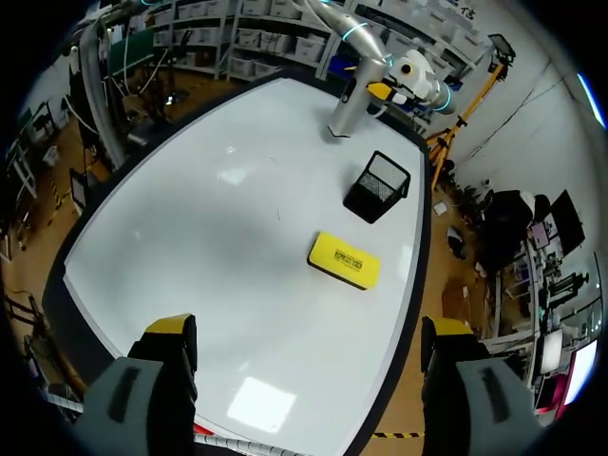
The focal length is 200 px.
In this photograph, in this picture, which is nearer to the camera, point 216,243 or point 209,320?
point 209,320

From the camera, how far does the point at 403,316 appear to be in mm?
298

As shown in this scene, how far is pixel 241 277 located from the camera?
26.0cm

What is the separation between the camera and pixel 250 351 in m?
0.22

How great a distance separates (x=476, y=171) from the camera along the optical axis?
1877 millimetres

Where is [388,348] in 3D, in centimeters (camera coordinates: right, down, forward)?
(12.8, 18.7, 26.6)

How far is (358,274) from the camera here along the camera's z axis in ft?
0.93

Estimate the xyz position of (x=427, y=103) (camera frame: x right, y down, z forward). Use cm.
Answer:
(27.6, -30.2, 33.6)

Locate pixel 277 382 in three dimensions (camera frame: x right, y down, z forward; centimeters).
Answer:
(-4.1, 19.7, 20.7)

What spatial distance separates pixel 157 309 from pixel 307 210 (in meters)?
0.28

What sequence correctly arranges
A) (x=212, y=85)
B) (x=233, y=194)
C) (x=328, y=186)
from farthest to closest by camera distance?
(x=212, y=85) → (x=328, y=186) → (x=233, y=194)

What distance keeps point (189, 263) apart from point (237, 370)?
16.1 centimetres

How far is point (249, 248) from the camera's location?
0.28 meters

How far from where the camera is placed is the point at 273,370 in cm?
21.4

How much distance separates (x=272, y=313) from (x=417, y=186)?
47.2 centimetres

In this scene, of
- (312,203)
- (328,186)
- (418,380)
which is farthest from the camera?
(418,380)

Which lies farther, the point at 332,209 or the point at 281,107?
the point at 281,107

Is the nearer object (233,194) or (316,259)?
(316,259)

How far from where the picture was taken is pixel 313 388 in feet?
0.70

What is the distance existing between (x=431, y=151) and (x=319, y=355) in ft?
6.47

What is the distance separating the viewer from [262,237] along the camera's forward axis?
0.29 metres

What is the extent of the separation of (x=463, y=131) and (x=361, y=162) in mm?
2316

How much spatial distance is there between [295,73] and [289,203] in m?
0.67
